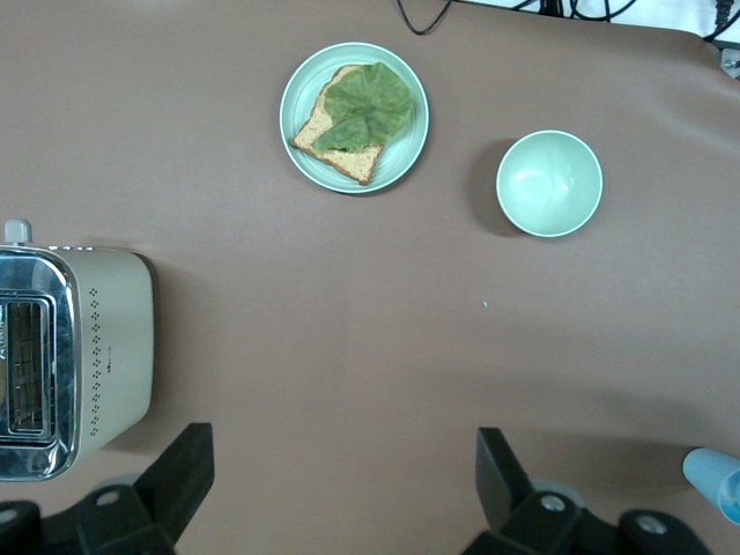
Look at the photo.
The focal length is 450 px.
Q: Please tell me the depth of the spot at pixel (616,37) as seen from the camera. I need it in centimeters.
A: 60.8
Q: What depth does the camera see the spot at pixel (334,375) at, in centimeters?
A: 64.1
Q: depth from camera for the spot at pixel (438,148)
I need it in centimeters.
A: 62.0
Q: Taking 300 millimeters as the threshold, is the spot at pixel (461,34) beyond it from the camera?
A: yes
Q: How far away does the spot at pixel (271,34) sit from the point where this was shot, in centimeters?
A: 61.4
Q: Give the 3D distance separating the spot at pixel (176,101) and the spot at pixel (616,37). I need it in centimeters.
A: 61.4
